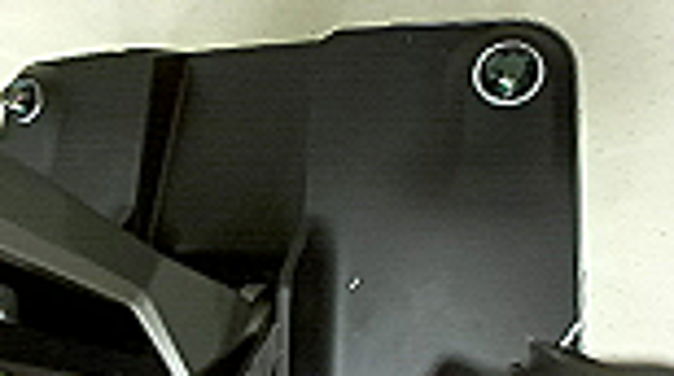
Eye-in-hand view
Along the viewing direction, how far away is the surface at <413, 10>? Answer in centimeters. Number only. 62.9
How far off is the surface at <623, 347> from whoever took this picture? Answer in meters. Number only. 0.532
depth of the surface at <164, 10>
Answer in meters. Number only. 0.753
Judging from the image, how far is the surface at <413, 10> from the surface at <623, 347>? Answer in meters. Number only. 0.574
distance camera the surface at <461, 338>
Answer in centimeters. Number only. 31.9
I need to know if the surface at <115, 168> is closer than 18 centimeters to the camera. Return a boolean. False
